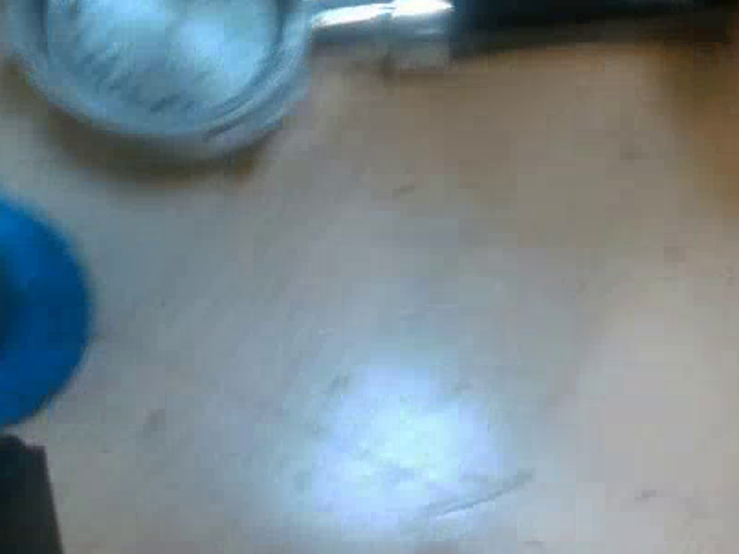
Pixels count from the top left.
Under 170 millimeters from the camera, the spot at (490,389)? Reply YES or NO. NO.
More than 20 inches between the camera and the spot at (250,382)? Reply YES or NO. NO.
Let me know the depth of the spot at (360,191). About 25.4 centimeters.
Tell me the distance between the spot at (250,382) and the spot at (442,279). Best guess: 4.9 centimeters.
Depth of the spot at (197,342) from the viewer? Approximately 24.1 centimeters.
